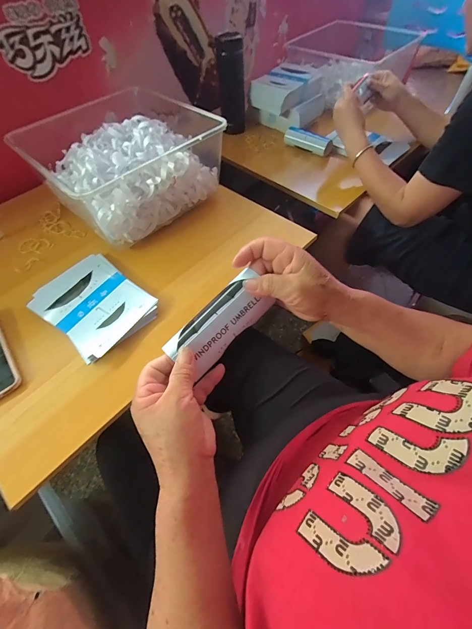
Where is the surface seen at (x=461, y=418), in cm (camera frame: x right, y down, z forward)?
(15.0, 6.9, 19.4)

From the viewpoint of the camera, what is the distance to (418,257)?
2.277ft

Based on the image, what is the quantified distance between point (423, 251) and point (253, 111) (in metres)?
0.60

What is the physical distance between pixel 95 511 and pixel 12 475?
57.0 cm

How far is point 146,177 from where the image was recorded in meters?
0.50

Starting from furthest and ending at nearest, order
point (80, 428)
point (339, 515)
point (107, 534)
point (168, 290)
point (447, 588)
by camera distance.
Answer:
1. point (107, 534)
2. point (168, 290)
3. point (80, 428)
4. point (339, 515)
5. point (447, 588)

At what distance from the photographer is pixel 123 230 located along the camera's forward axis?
52.5cm

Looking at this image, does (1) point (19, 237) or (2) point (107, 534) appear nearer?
(1) point (19, 237)

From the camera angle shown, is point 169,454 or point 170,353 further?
point 170,353

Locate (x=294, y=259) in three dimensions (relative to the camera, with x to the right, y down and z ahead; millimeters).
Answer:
(56, -52, 280)

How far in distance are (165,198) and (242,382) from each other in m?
0.36

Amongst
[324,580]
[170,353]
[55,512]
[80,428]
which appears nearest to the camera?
[324,580]

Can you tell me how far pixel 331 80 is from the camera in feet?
3.04

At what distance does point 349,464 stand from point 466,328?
0.743 feet

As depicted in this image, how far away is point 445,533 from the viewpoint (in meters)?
0.15

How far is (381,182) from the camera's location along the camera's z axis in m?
0.65

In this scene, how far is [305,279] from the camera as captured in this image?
274 mm

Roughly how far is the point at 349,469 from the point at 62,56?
892 millimetres

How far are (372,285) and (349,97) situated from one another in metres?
0.74

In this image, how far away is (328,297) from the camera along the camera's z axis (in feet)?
0.92

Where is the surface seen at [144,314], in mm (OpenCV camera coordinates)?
(-143, 0, 458)

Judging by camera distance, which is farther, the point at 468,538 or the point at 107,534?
the point at 107,534

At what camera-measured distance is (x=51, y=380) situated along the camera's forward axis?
414 millimetres
